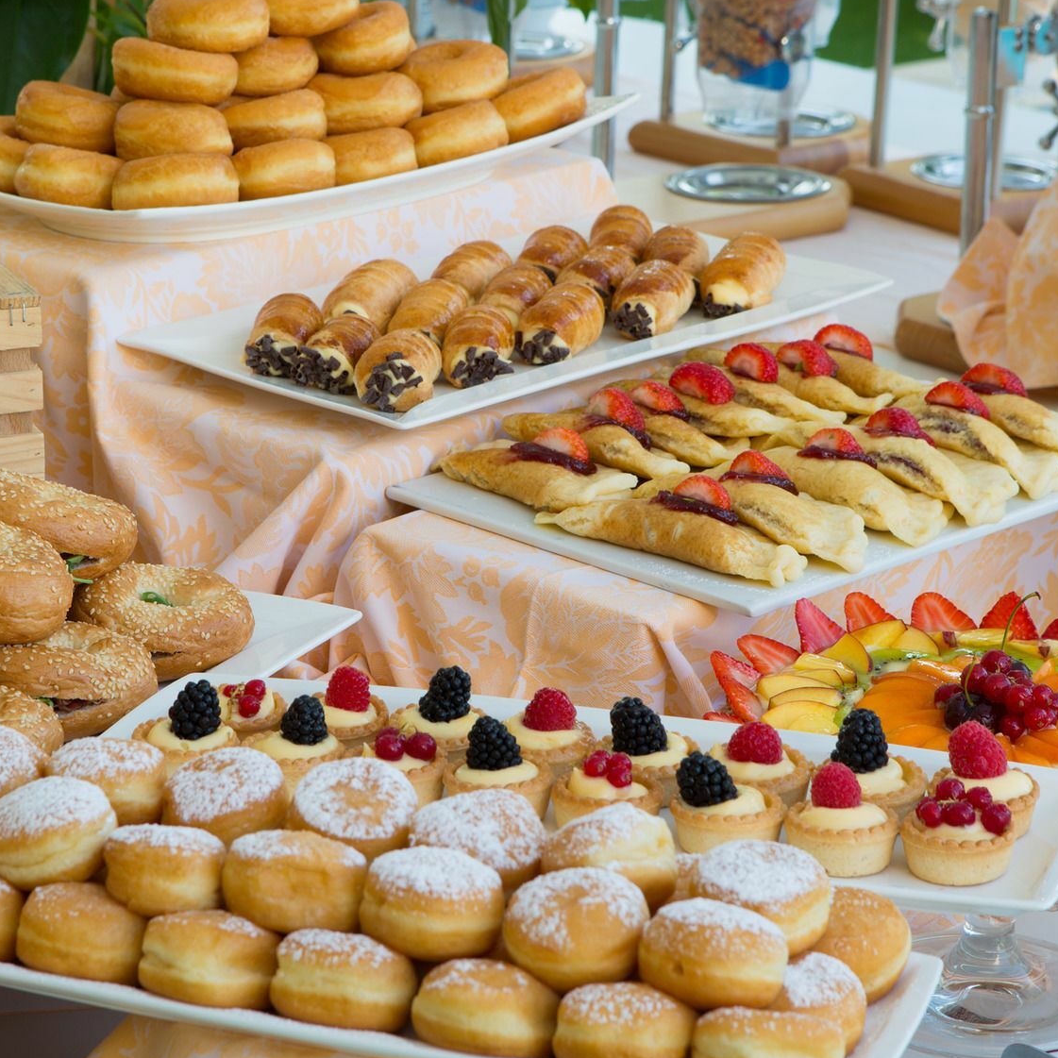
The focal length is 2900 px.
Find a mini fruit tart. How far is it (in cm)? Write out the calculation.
Position in the image: (719, 807)
Endpoints: (676, 790), (780, 830)
Size in the image = √((780 - 676)² + (830 - 790)²) = 111 px
Actual size ≈ 4.6 cm
Distance from the camera = focal length · actual size / size in the image = 2900 · 4.6 / 111 = 120.2 cm
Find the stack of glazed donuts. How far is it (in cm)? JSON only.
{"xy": [262, 101], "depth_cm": 174.8}
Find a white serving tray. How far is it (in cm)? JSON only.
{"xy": [910, 892], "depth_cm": 118.0}
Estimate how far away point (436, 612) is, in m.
1.523
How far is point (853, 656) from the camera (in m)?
1.395
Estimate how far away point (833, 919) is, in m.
1.131
